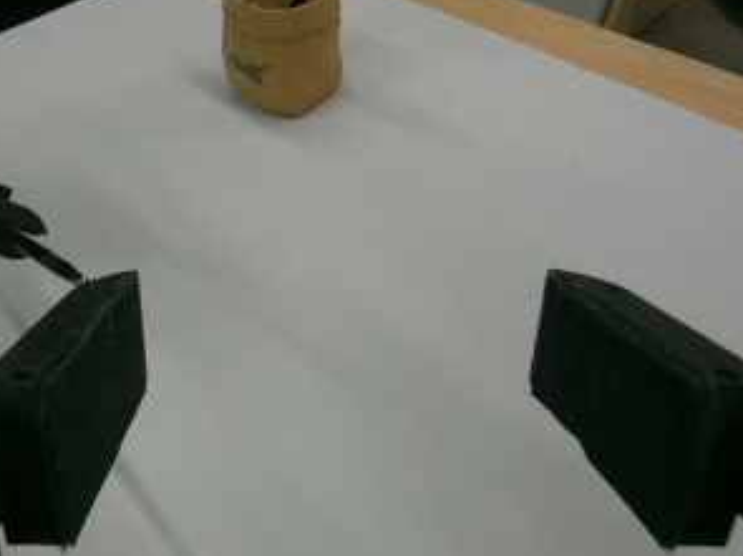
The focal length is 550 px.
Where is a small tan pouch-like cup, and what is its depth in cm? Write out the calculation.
Position in the image: (278, 38)
Edges: (222, 42), (338, 42)
Size in the image = 338 − 222 = 116 px
Real size ≈ 7.7 cm
Depth = focal length × real size / size in the image = 550 × 7.7 / 116 = 36.5 cm
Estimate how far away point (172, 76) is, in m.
0.42
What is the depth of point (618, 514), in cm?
20.8
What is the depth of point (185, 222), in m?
0.32
